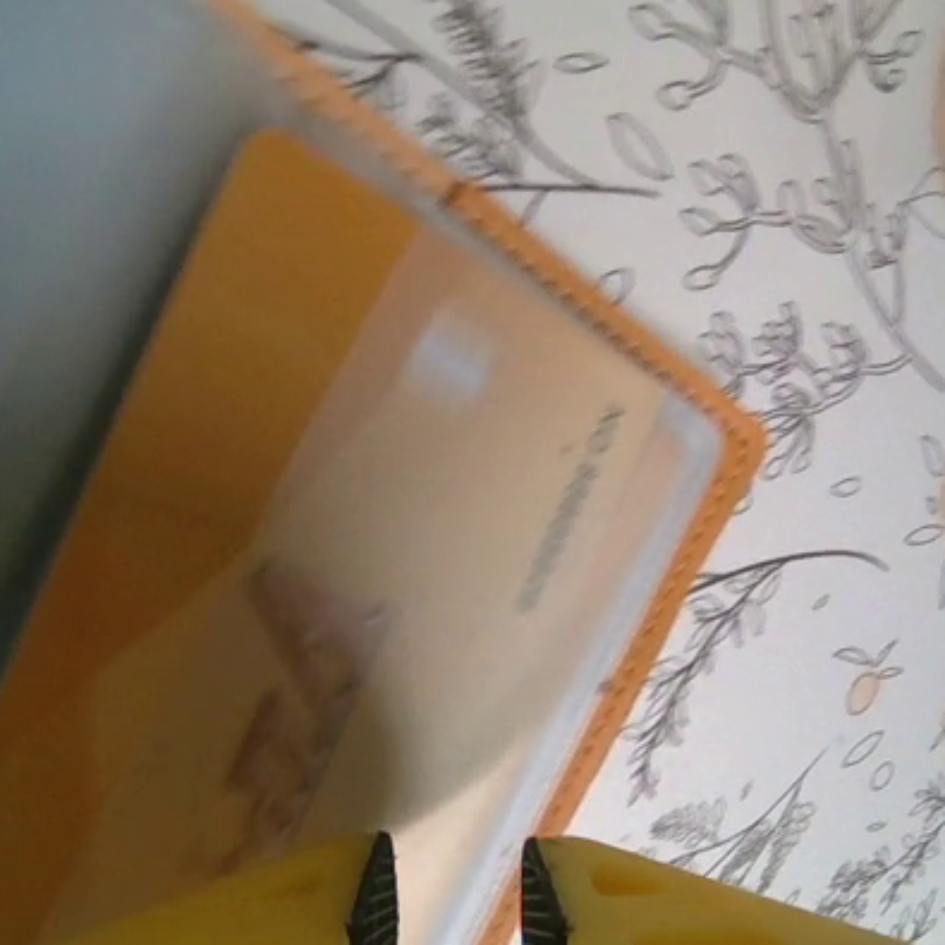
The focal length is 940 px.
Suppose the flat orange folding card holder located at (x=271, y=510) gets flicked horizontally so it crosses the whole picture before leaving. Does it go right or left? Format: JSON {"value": "right"}
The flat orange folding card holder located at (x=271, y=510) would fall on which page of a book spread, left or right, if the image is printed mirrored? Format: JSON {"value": "right"}
